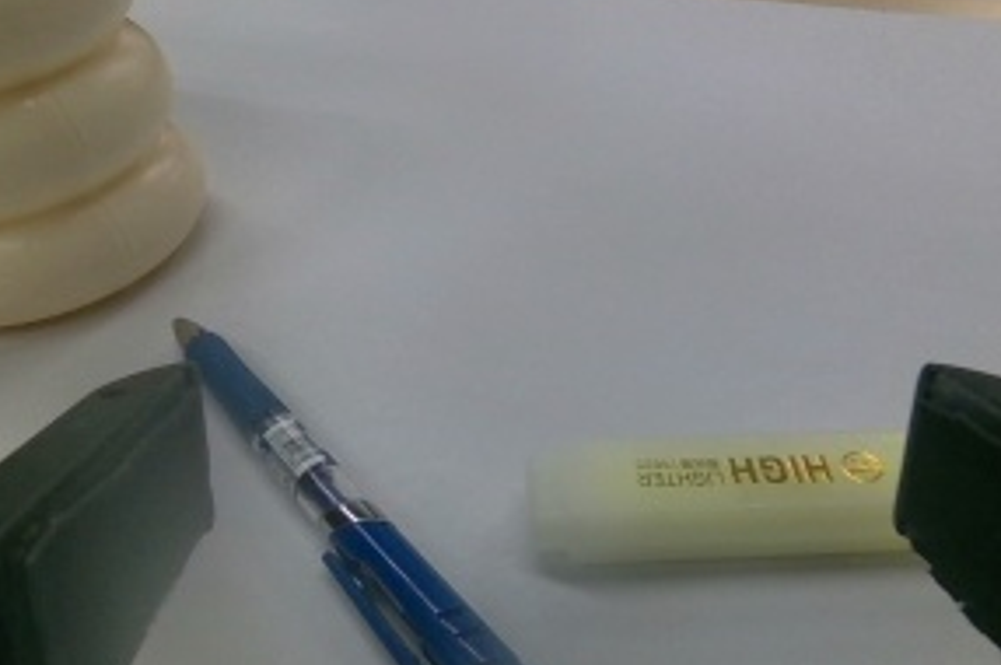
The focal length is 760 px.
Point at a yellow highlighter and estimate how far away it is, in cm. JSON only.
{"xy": [715, 498], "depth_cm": 14.0}
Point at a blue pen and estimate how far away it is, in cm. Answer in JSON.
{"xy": [355, 519], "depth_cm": 14.7}
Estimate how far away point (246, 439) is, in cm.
17.3
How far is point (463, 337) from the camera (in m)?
0.200
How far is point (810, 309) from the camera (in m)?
0.198
